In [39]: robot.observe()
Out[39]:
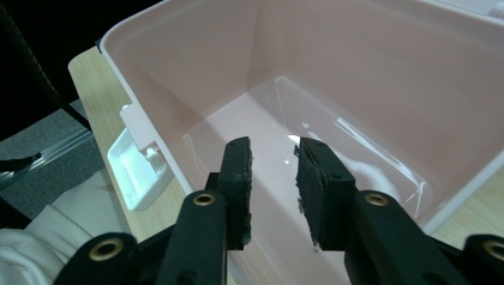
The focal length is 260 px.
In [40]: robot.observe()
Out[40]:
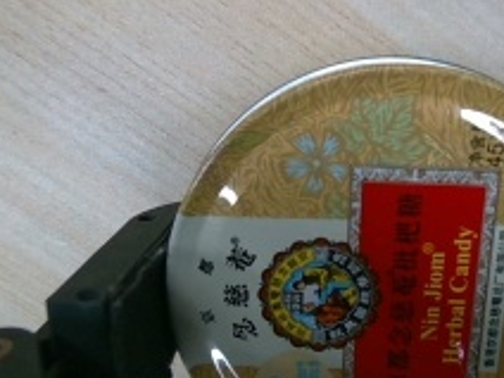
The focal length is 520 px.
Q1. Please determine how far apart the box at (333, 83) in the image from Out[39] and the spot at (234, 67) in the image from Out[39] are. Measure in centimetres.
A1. 10.0 cm

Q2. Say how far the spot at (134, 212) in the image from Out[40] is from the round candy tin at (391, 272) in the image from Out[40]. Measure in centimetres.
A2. 5.7 cm

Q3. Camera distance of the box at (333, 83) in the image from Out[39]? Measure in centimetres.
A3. 24.4 cm

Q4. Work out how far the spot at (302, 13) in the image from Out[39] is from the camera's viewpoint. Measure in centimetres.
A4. 22.2 cm

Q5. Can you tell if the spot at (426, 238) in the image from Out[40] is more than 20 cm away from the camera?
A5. Nope

